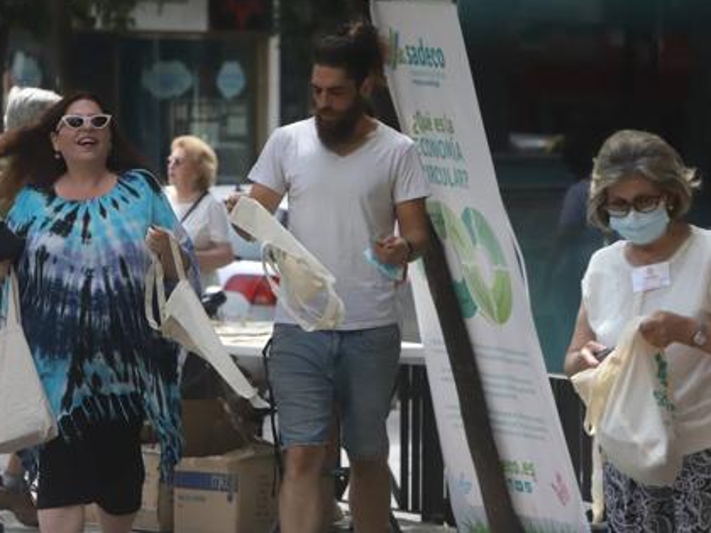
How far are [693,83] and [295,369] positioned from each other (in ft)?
16.4

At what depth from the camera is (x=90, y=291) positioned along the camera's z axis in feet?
50.5

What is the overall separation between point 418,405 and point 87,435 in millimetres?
5489

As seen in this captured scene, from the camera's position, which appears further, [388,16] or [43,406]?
[388,16]

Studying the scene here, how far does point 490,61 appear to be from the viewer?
21444 millimetres

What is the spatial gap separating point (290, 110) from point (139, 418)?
167 ft

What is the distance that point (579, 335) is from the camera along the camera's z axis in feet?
42.3

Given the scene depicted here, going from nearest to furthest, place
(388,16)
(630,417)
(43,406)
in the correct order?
(630,417)
(43,406)
(388,16)

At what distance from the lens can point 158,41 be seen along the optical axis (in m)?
62.5

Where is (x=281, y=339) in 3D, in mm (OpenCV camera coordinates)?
(-244, 241, 15996)

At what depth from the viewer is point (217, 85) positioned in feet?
211

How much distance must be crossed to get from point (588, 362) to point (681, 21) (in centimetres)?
804

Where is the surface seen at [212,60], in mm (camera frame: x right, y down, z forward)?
(-1898, -2741, 64055)

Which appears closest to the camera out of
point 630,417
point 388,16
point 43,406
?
point 630,417

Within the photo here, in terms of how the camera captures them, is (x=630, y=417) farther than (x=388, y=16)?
No

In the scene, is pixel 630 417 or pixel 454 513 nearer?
pixel 630 417

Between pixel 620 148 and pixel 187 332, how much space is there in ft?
9.90

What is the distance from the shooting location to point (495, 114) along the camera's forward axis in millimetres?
21493

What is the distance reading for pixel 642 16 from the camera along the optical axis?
2063 centimetres

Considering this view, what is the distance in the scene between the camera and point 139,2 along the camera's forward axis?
51.9m

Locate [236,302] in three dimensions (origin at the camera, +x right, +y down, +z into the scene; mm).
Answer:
(-805, 240, 32570)

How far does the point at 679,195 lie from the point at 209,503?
24.4ft

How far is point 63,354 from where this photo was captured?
50.8 ft
